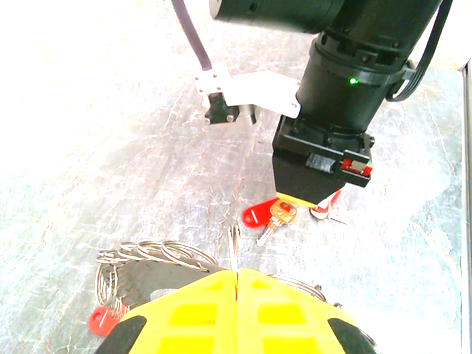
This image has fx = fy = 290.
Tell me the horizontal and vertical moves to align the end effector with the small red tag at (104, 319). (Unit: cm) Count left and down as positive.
+9.9, +11.8

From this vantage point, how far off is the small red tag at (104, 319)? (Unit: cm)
21.6

